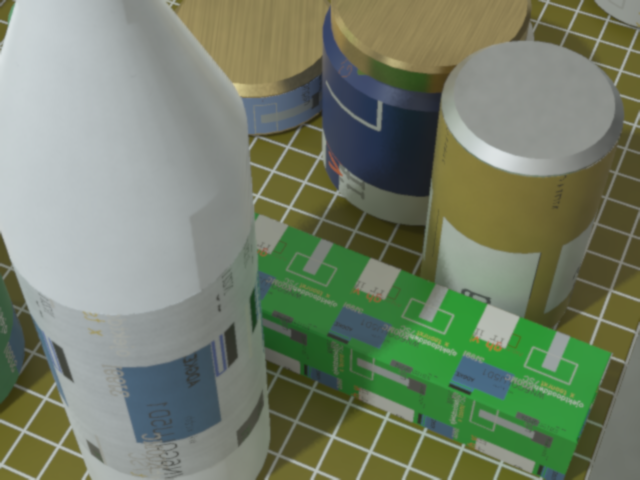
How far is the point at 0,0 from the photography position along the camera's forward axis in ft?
2.090

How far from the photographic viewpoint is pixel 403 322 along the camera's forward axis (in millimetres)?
471

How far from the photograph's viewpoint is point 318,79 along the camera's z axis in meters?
0.564

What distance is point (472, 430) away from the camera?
0.470 meters

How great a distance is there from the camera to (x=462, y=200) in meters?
0.442

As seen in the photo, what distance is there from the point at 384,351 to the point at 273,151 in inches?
5.85

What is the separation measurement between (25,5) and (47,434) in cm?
24.7

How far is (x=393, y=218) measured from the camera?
1.769ft

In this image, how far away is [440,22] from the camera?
0.480m

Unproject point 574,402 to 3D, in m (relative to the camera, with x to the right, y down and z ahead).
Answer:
(0.096, 0.061, 0.450)

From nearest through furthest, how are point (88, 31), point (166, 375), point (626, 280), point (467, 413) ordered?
point (88, 31), point (166, 375), point (467, 413), point (626, 280)

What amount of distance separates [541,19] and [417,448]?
0.855ft

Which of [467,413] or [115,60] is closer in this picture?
[115,60]

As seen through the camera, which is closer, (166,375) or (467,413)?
(166,375)

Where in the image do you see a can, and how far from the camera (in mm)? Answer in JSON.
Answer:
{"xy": [519, 175], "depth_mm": 415}

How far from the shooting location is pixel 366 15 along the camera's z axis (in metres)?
0.483

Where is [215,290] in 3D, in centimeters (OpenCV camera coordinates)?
(-3.1, 1.5, 35.2)

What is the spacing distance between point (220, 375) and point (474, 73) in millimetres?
146
